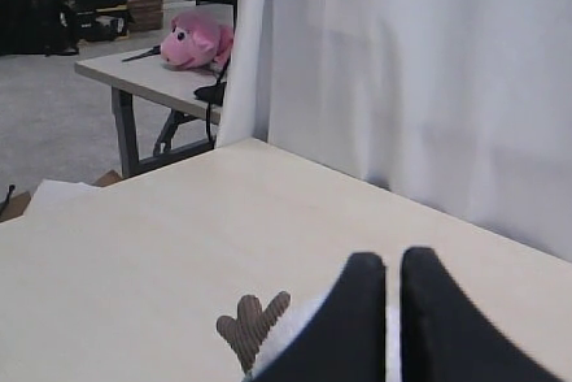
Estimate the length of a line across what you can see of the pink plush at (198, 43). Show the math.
Physical size ≈ 11.2 cm
Endpoints: (187, 68), (210, 17)
Apparent size = sqrt((210 - 187)^2 + (68 - 17)^2) = 56 px
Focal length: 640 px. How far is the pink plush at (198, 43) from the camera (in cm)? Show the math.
Depth = focal length * physical size / apparent size = 640 * 11.2 / 56 = 128.0 cm
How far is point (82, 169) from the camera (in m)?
2.40
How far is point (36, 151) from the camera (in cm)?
250.4
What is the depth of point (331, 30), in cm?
88.6
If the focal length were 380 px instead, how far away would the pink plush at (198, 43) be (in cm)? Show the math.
Depth = focal length * physical size / apparent size = 380 * 11.2 / 56 = 76.0 cm
